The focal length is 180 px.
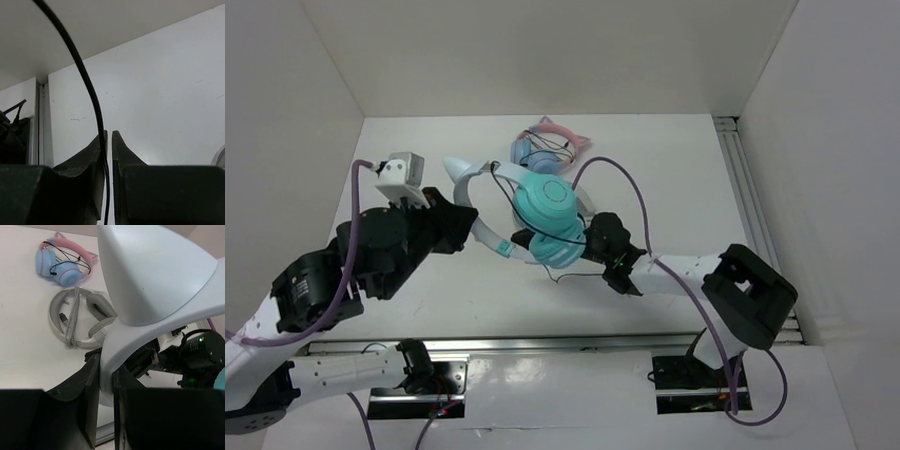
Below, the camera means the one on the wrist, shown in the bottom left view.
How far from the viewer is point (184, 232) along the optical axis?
867 millimetres

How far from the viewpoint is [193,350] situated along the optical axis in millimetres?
305

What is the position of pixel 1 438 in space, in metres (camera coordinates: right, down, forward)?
(-0.018, 0.016, 0.029)

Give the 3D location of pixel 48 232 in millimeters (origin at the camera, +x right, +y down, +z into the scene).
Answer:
(-232, -383, 672)

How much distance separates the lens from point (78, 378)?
0.097 meters

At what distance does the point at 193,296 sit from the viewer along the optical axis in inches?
2.86

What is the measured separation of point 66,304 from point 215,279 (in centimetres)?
55.3

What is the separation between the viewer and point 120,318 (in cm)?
9.9

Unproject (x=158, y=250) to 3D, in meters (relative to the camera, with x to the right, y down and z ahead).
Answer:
(0.018, -0.034, 0.072)

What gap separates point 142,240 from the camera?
72 millimetres

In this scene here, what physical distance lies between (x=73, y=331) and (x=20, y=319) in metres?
0.150

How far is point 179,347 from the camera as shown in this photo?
1.105 feet

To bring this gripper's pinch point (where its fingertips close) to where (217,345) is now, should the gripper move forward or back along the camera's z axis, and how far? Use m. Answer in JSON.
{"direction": "forward", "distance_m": 0.147}

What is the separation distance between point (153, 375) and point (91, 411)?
553mm

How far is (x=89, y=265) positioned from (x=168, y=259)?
0.608 m

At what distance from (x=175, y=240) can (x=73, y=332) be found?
1.644 feet

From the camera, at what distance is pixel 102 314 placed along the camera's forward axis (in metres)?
0.585

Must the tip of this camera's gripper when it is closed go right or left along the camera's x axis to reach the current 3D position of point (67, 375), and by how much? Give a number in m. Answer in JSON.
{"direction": "left", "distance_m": 0.120}

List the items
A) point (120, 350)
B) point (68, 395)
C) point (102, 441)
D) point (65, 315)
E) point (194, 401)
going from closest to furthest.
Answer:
point (194, 401), point (68, 395), point (120, 350), point (102, 441), point (65, 315)

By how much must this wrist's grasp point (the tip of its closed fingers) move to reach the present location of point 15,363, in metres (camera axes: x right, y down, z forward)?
(-0.242, 0.047, 0.319)

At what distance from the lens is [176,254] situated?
0.238ft

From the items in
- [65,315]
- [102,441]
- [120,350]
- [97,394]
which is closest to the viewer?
[120,350]

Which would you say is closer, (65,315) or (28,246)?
(65,315)

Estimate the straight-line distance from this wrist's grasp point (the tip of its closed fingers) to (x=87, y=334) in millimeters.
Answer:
434

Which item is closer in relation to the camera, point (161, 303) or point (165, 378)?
point (161, 303)

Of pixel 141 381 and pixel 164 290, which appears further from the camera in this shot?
pixel 141 381

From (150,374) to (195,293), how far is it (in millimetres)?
565
